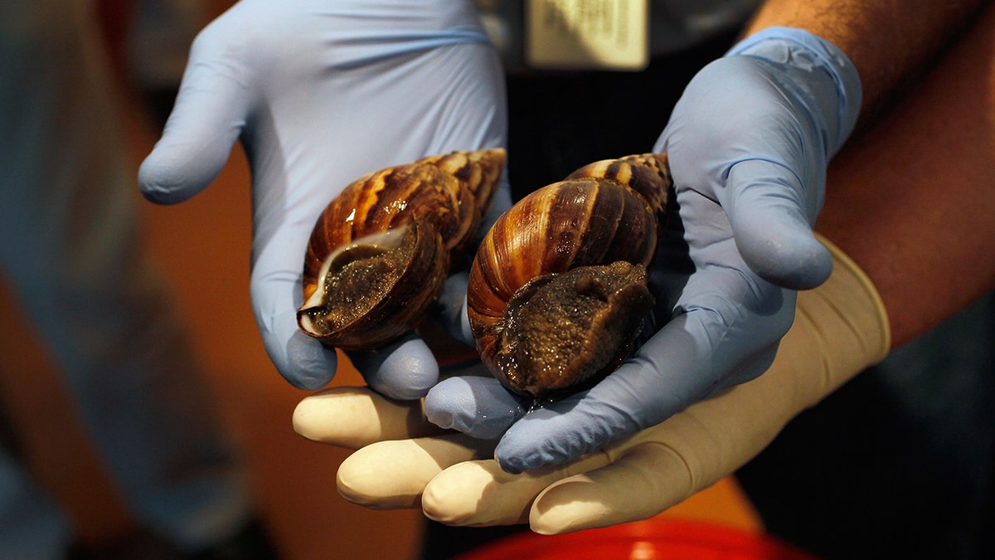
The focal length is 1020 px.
The blue latex glove at 703,252 and the brown striped snail shell at 568,277 sit about 5.6 centimetres from each other.
Looking through the camera, the brown striped snail shell at 568,277 is about 32.7 centimetres away.
Side to side, the width of the brown striped snail shell at 568,277 is about 5.7 centimetres.
The length of the brown striped snail shell at 568,277 is about 8.6 centimetres.
The camera is separated from the blue latex glove at 703,252 by 35.3 centimetres.
